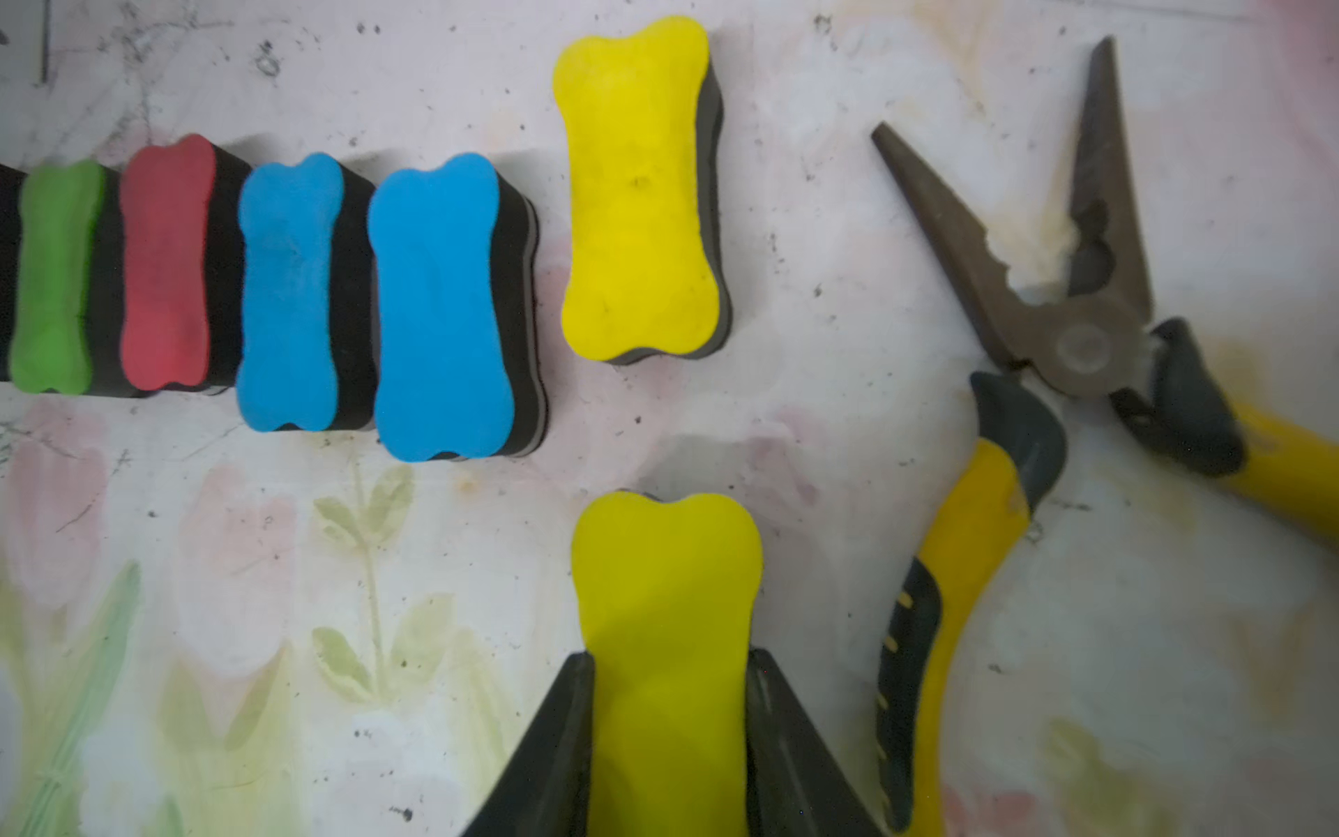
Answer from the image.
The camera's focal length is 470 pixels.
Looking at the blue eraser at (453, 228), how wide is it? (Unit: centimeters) About 3.9 cm across.
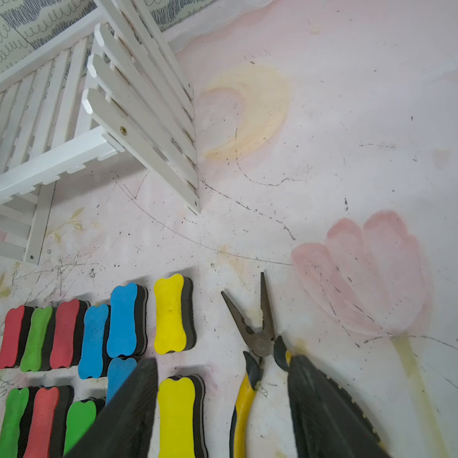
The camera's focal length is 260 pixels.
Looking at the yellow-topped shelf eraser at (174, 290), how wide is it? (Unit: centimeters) About 3.7 cm across.
